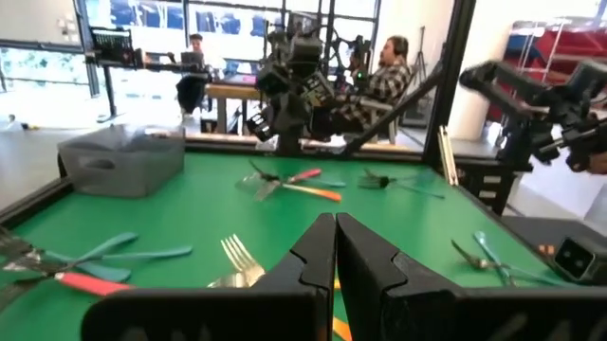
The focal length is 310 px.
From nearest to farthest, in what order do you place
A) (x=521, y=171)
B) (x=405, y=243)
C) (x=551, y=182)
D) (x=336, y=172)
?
(x=405, y=243), (x=336, y=172), (x=521, y=171), (x=551, y=182)

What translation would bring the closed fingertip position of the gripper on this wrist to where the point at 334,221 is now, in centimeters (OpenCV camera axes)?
(-0.1, -0.4, -1.3)

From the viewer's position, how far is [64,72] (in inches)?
148.64

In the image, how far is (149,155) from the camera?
19.73 inches

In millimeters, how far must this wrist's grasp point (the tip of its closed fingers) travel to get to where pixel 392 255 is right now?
39

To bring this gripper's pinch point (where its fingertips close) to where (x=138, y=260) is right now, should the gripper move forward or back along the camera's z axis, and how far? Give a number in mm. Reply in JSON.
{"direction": "forward", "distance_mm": 252}

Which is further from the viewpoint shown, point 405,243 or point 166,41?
point 166,41

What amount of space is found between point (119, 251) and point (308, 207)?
279 millimetres

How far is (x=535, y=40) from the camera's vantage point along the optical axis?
365.3 cm

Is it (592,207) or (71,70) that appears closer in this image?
(592,207)

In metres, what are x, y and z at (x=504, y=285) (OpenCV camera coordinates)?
(0.240, 0.136, 0.369)

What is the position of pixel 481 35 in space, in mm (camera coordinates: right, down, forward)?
(2165, -1714, 3768)

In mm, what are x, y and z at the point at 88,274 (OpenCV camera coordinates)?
(-238, 110, 333)

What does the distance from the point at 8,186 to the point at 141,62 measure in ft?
6.539

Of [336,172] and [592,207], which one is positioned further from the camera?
[592,207]

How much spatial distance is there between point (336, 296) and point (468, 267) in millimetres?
192

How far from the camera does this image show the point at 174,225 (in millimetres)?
438

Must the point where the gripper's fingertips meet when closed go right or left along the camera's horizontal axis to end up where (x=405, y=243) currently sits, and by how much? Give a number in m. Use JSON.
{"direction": "right", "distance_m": 0.132}

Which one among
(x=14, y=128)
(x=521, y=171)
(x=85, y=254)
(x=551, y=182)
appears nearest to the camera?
(x=85, y=254)

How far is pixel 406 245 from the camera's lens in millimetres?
435

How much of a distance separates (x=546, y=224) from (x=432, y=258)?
255.1 centimetres

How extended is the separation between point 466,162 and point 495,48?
390.0 cm

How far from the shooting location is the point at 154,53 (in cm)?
368.2

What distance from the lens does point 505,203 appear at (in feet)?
2.713

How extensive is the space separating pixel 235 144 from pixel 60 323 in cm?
55.2

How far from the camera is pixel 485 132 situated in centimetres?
413.3

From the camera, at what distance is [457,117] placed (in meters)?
4.159
